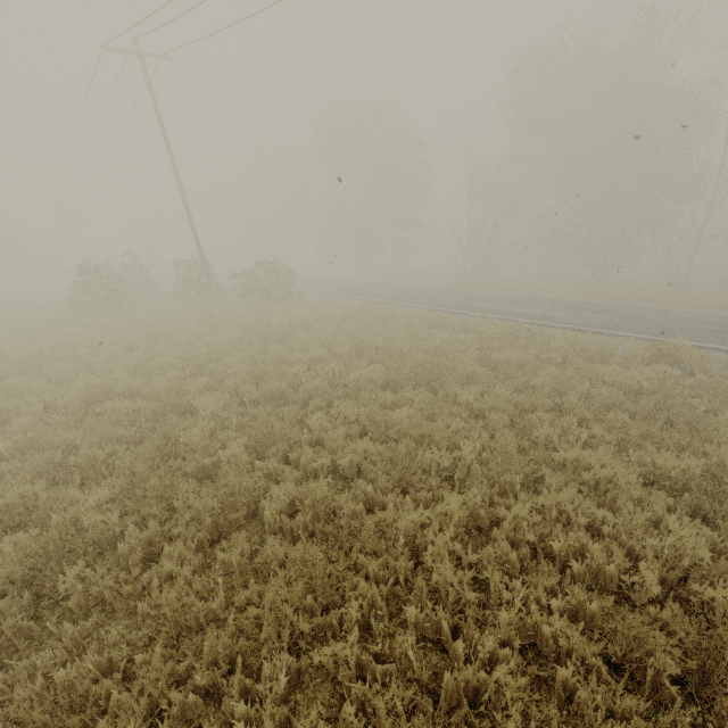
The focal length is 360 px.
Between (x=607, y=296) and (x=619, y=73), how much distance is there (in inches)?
634

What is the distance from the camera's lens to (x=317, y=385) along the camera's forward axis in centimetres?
855

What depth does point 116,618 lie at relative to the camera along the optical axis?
3822mm

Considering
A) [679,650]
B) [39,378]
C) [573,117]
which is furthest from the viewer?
[573,117]

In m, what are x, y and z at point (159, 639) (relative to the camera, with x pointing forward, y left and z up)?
(3.40, 1.91, -2.57)

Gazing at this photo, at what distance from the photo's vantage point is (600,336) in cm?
1328

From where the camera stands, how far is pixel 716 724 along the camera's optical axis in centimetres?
272

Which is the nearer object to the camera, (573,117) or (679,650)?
(679,650)

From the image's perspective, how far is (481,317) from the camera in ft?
55.4

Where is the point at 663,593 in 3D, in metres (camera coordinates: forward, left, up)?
(3.92, -3.23, -2.47)

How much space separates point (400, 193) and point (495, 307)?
20.2 meters

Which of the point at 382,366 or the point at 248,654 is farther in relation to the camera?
the point at 382,366

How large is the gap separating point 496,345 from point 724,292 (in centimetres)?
1855

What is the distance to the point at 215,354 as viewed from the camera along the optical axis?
11.2 m

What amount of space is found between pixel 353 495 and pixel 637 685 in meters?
3.39

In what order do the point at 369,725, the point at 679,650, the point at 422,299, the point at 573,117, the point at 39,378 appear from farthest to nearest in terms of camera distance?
1. the point at 573,117
2. the point at 422,299
3. the point at 39,378
4. the point at 679,650
5. the point at 369,725

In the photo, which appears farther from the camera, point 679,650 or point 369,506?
point 369,506

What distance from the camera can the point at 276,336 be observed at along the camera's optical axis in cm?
1327

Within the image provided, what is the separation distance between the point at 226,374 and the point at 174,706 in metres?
7.61

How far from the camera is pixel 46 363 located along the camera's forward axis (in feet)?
34.2

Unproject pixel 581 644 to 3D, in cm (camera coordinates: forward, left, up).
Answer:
(328, -196, -252)
